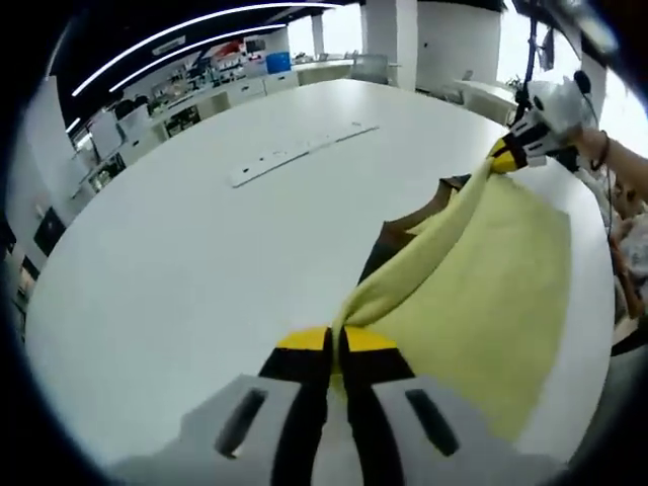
the thin white strip at (299,154) z distance from camera: 310 mm
nearer to lens (the pale yellow garment at (486,273) / the round white table at (183,253)): The pale yellow garment
lens-to-dark brown sheet at (405,218) distance: 203 mm
